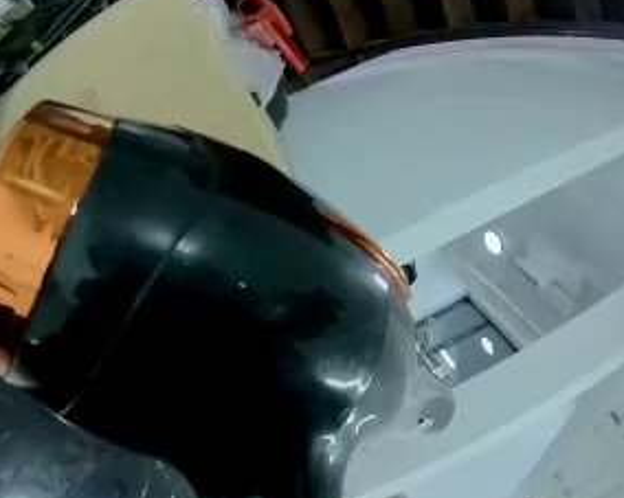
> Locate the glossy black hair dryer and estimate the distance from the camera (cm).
[190, 310], 7.2 cm
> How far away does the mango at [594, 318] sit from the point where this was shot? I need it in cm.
I can't spot any mango.
